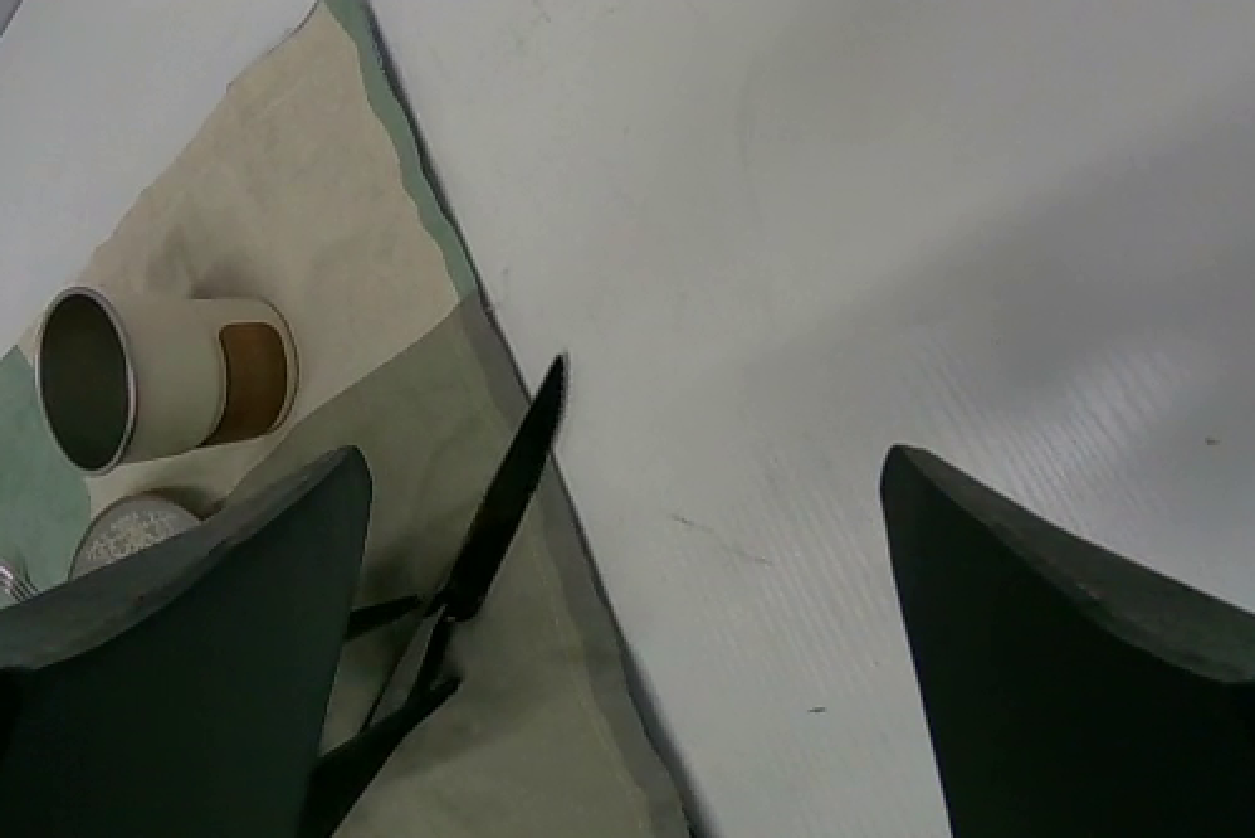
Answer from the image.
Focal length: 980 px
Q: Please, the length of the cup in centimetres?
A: 10.8 cm, roughly.
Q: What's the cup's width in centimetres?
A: 6.6 cm
